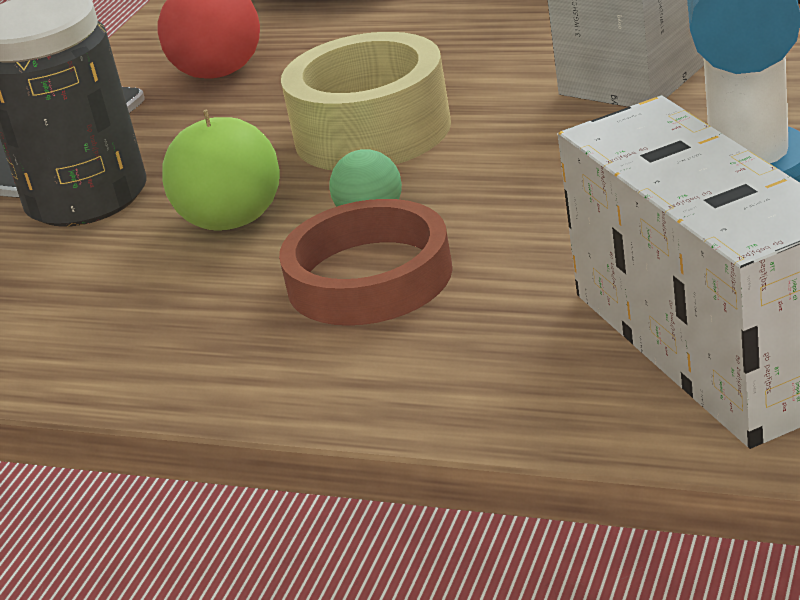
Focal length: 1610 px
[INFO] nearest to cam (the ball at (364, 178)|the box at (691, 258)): The box.
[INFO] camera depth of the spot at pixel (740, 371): 0.712 meters.
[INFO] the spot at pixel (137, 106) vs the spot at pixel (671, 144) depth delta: 0.378 meters.
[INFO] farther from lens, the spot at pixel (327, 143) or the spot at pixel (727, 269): The spot at pixel (327, 143).
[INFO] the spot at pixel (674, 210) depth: 0.725 meters.
